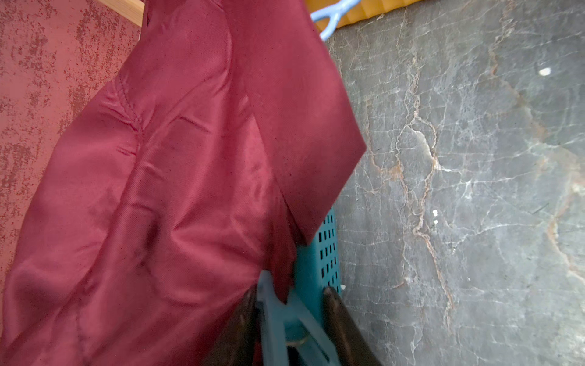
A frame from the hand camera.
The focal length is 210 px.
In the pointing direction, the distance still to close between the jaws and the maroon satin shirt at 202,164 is 3.6 centimetres.
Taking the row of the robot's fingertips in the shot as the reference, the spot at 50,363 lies below it.
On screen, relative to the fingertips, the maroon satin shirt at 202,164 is higher.
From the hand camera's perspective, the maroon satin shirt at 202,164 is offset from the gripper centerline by 4.7 centimetres up.
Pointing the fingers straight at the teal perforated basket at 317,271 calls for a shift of 1.2 centimetres to the right and 1.5 centimetres up.
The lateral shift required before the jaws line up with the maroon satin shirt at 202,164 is 4.6 centimetres to the left.
